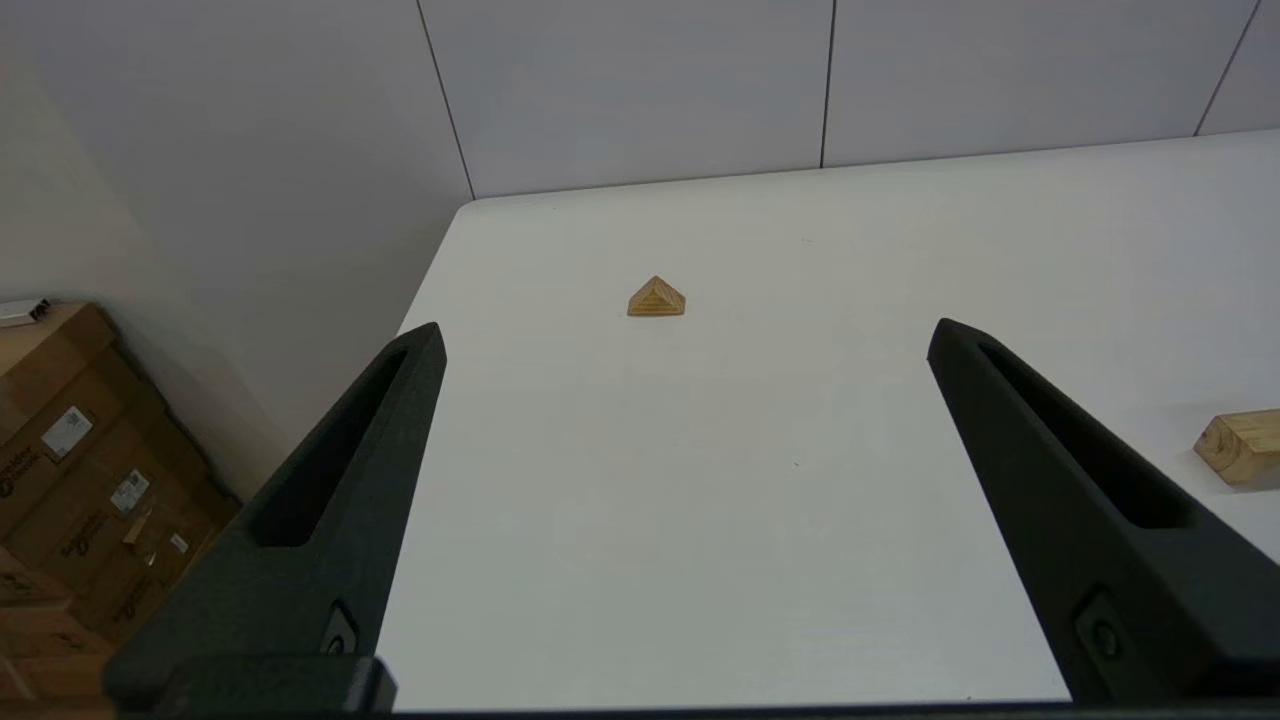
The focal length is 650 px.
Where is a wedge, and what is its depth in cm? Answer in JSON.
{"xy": [656, 298], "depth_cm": 53.7}
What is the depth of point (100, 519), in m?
0.924
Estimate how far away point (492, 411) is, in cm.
46.7
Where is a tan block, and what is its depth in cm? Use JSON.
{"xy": [1240, 447], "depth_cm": 35.5}
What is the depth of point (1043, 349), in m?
0.472
